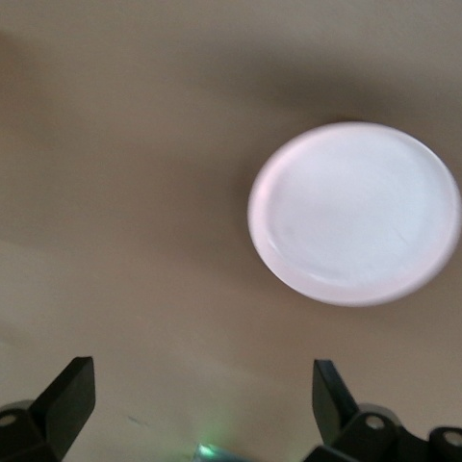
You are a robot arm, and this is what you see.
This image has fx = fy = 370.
Prompt: How far to the side of the end effector does the pink plate seen at (x=354, y=212) lie? Reply in plain English.
Response: Best guess: 130 millimeters right.

Prompt: How far forward along the approach axis does the pink plate seen at (x=354, y=212) sit relative to the gripper's fingertips? Reply in plain English.
Response: 198 millimeters from the fingertips.

